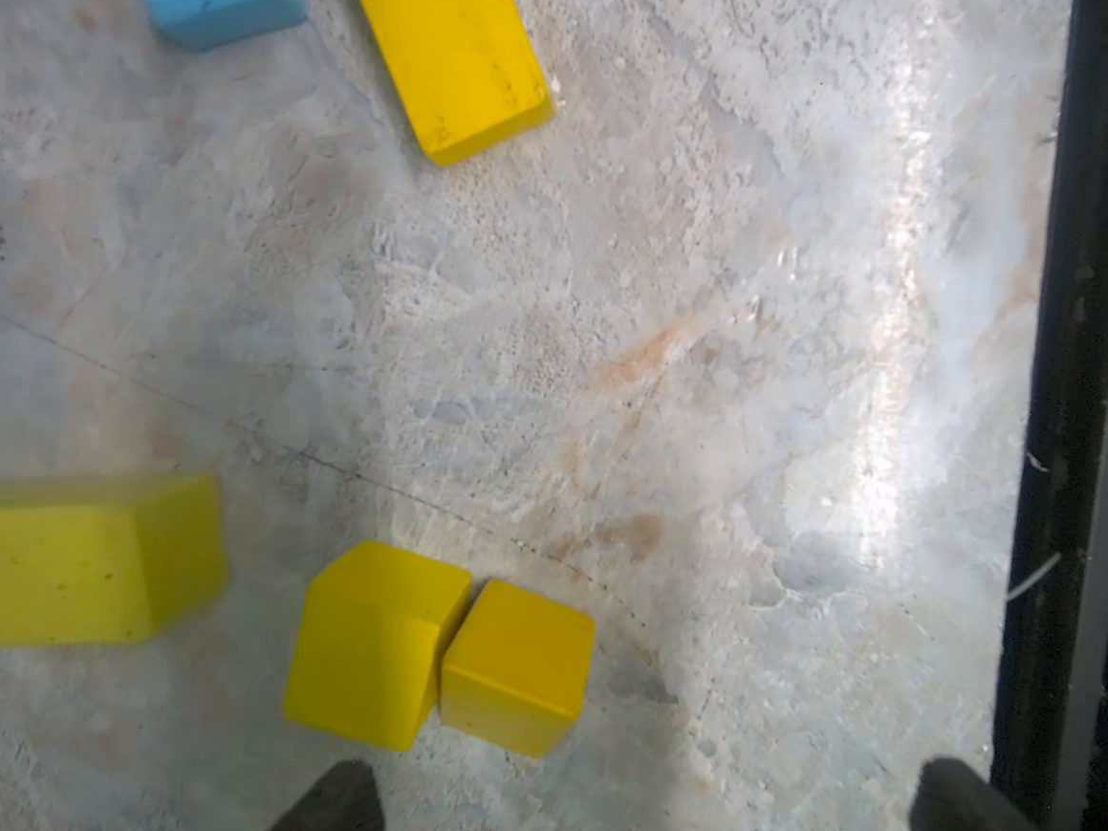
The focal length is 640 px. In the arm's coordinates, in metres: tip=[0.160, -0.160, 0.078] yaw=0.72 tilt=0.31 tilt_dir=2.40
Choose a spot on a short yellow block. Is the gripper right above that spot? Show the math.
Short yellow block: at (519, 656)
Going straight down, the gripper lands at: (657, 573)
Gap right in the picture ≈ -0.030 m
Gap up in the picture ≈ -0.007 m
Picture right, in the arm's axes = (cos(yaw), sin(yaw)) = (cos(0.72), sin(0.72)) = (0.752, 0.659)
Picture up, in the arm's axes = (-sin(yaw), cos(yaw)) = (-0.659, 0.752)
Move = gap right * picture right + gap up * picture up = -0.030 * (0.752, 0.659) + (-0.007) * (-0.659, 0.752) = (-0.018, -0.025) m
New position = tip + move = (0.160, -0.160) + (-0.018, -0.025) = (0.142, -0.185) m
Length of the move = sqrt((-0.018)^2 + (-0.025)^2) = 0.031 m
Lined up (within 0.02 m)? 0.031 >= 0.02, so no
